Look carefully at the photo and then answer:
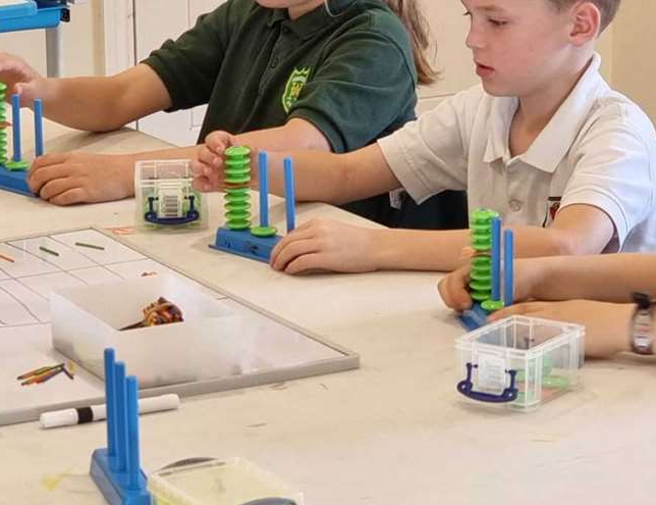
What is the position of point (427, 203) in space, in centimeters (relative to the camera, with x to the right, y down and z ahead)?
(13, -6, 223)

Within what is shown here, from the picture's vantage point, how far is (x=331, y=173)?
2111mm

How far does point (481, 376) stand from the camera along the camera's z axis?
1.34m

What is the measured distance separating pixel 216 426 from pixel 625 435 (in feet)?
0.97

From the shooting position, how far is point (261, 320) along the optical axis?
5.11ft

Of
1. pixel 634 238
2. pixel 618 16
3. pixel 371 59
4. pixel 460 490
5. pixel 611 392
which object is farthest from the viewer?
pixel 618 16

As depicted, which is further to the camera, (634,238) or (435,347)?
(634,238)

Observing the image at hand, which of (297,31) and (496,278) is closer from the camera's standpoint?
(496,278)

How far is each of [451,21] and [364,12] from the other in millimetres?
2843

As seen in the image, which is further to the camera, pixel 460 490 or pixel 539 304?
pixel 539 304

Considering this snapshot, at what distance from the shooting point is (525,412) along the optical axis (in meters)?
1.32

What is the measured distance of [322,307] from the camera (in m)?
1.63

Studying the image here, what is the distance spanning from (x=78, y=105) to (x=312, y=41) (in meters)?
0.34

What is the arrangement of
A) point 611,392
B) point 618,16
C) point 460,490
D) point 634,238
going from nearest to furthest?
point 460,490
point 611,392
point 634,238
point 618,16

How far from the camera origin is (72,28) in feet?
15.1

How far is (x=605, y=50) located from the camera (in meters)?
5.23

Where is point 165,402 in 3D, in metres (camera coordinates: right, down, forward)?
(-0.12, 0.11, 1.33)

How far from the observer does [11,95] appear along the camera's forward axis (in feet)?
7.69

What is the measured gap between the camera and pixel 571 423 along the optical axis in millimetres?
1297

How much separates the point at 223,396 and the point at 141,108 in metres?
1.17

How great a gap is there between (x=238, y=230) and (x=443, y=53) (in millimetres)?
3409

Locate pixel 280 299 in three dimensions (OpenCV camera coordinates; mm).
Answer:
(-45, 44, 1657)

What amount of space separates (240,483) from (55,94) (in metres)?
1.44
